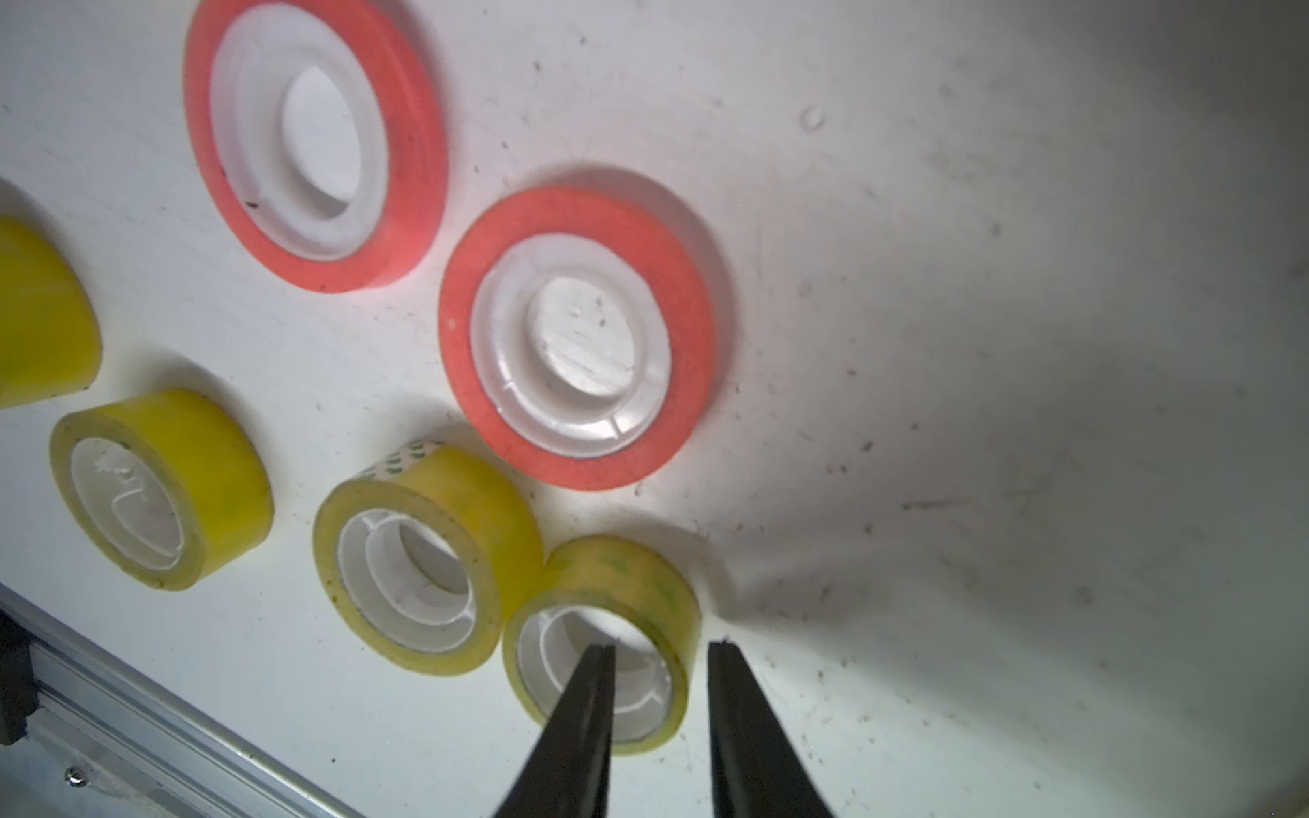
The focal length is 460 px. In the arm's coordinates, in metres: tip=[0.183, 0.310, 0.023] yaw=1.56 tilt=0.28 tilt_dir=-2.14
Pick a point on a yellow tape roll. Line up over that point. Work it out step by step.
Yellow tape roll: pixel (617, 572)
Where the gripper would land: (656, 666)
Offset right in the picture ≈ -0.010 m
Offset up in the picture ≈ 0.016 m
Picture right, in the arm's axes = (cos(yaw), sin(yaw)) = (cos(1.56), sin(1.56)) = (0.011, 1.000)
Picture up, in the arm's axes = (-sin(yaw), cos(yaw)) = (-1.000, 0.011)
Move = offset right * picture right + offset up * picture up = -0.010 * (0.011, 1.000) + 0.016 * (-1.000, 0.011) = (-0.016, -0.010) m
Goal = tip + move = (0.183, 0.310) + (-0.016, -0.010) = (0.167, 0.300) m
Length of the move = sqrt((-0.016)^2 + (-0.010)^2) = 0.019 m
Already lined up (within 0.02 m)? 0.019 < 0.02, so yes
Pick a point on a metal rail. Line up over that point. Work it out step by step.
Metal rail: pixel (140, 715)
Where the gripper would land: (656, 666)
Offset right in the picture ≈ -0.220 m
Offset up in the picture ≈ -0.095 m
Picture right, in the arm's axes = (cos(yaw), sin(yaw)) = (cos(1.56), sin(1.56)) = (0.011, 1.000)
Picture up, in the arm's axes = (-sin(yaw), cos(yaw)) = (-1.000, 0.011)
Move = offset right * picture right + offset up * picture up = -0.220 * (0.011, 1.000) + (-0.095) * (-1.000, 0.011) = (0.093, -0.221) m
Goal = tip + move = (0.183, 0.310) + (0.093, -0.221) = (0.276, 0.089) m
Length of the move = sqrt(0.093^2 + (-0.221)^2) = 0.240 m
Already lined up (within 0.02 m)? 0.240 >= 0.02, so no
